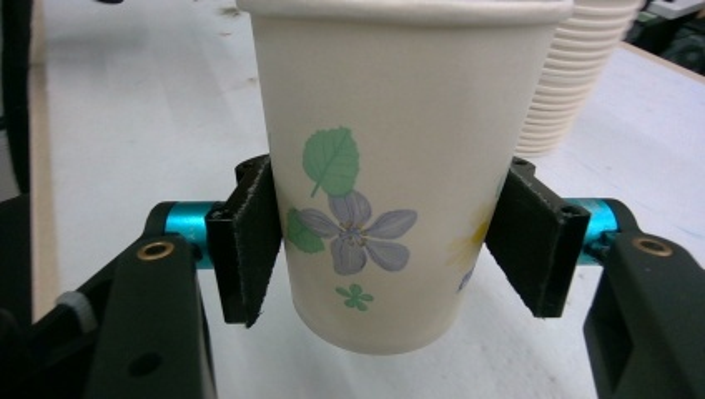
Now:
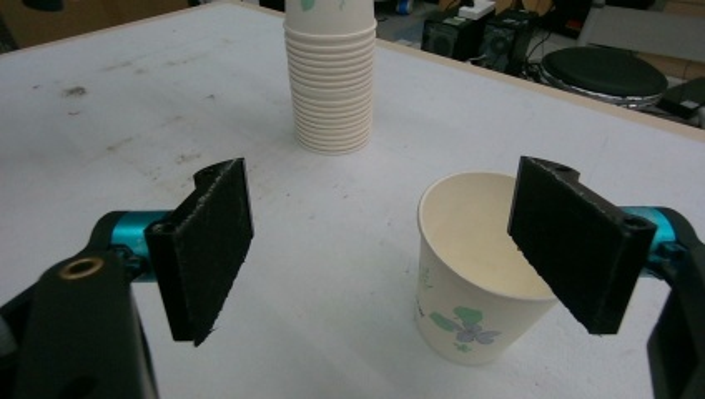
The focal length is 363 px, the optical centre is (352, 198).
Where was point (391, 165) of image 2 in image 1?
[585, 189]
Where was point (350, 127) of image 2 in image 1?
[545, 124]
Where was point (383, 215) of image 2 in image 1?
hidden
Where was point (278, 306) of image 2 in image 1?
[415, 348]
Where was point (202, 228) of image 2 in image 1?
on the gripper
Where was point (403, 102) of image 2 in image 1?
[605, 106]
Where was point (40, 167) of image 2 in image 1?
[182, 84]
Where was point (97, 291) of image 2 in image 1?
on the gripper
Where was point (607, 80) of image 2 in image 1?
out of view
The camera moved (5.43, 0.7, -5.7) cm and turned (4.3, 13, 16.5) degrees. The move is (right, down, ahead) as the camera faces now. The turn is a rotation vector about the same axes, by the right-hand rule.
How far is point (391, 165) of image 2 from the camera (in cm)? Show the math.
In image 1: (585, 189)
Lens distortion: small
With the camera's turn undone = (585, 189) rotated by (-4.3, -13, -16.5) degrees = (475, 168)
Parallax in x = 475 − 391 = 84 px
Pixels from centre = 475 − 352 = 123 px
Depth = (focal length × move right − pixels from centre × move ahead) / parallax = (363 × 5.43 − 123 × (-5.7)) / 84 = (1971.09 − (-701.1)) / 84 = 2672.19 / 84 = 31.8 cm
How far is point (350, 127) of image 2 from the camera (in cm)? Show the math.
In image 1: (545, 124)
Lens distortion: small
With the camera's turn undone = (545, 124) rotated by (-4.3, -13, -16.5) degrees = (426, 121)
Parallax in x = 426 − 350 = 76 px
Pixels from centre = 426 − 352 = 74 px
Depth = (focal length × move right − pixels from centre × move ahead) / parallax = (363 × 5.43 − 74 × (-5.7)) / 76 = (1971.09 − (-421.8)) / 76 = 2392.89 / 76 = 31.5 cm
